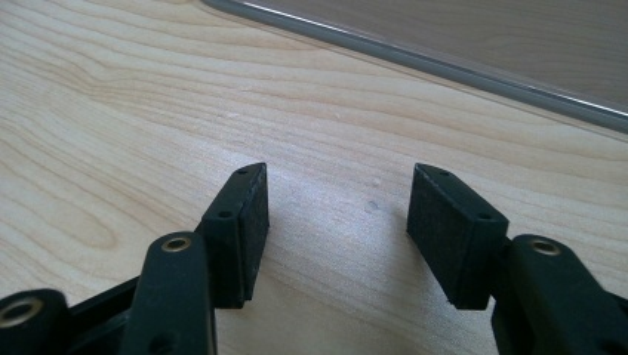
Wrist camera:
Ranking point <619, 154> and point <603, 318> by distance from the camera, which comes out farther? point <619, 154>
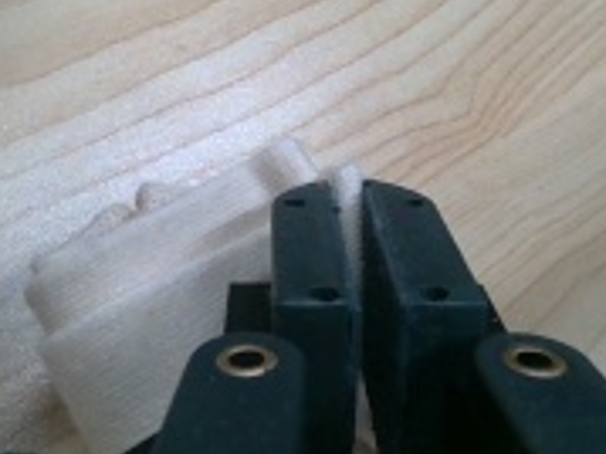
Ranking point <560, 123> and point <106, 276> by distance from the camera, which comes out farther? point <560, 123>
